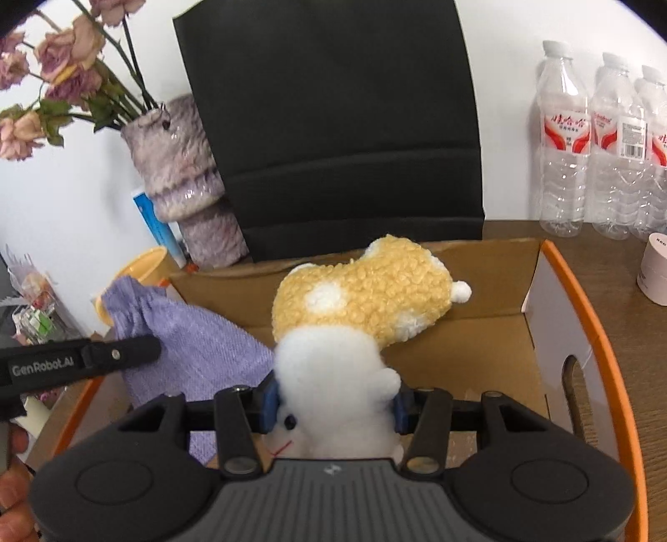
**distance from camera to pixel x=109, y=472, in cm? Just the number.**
4.3

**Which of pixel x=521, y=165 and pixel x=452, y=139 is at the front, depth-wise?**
pixel x=452, y=139

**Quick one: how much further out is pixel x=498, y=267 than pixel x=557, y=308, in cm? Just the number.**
4.0

